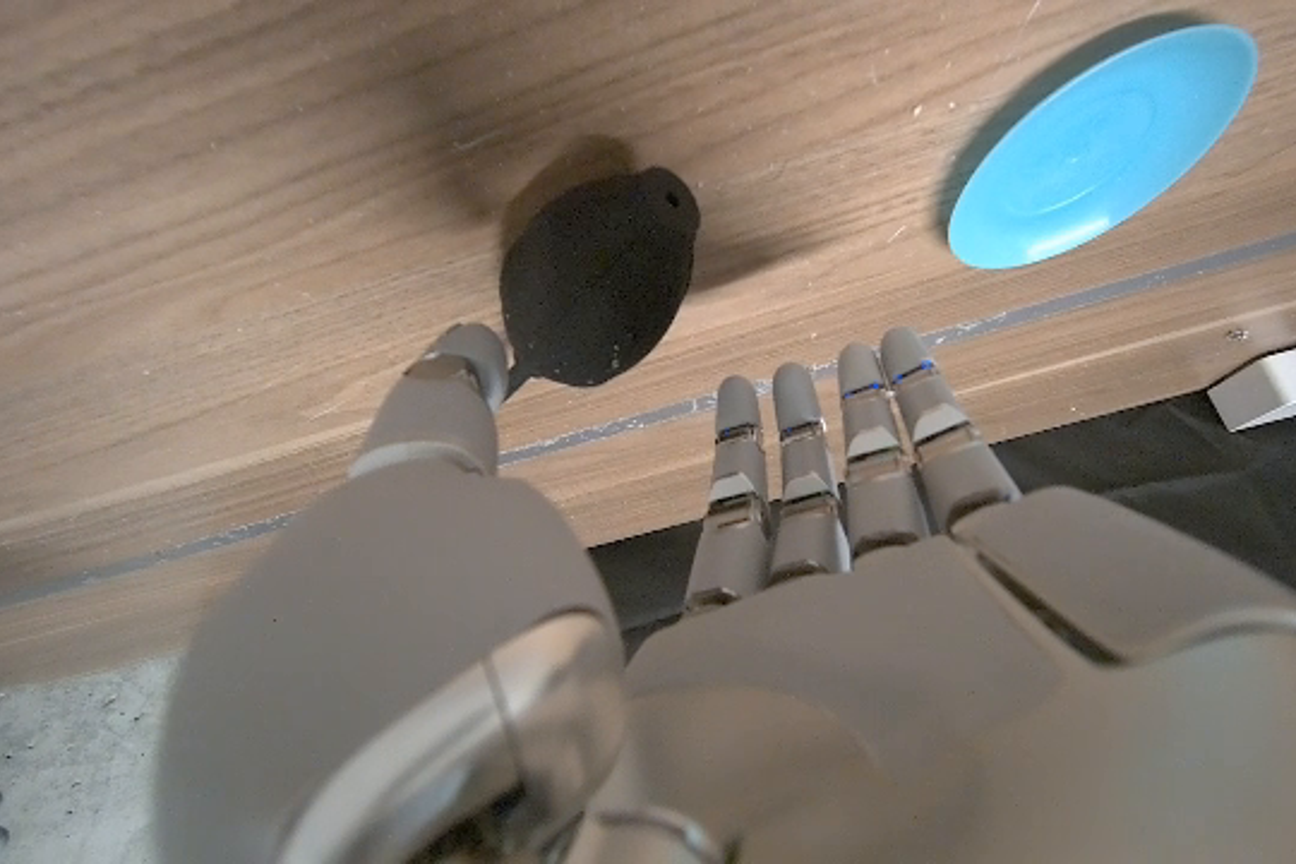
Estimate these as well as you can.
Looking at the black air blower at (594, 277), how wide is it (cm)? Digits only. 5.8
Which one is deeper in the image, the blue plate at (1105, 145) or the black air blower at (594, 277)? blue plate
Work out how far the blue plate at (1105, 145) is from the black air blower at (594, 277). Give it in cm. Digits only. 19.3
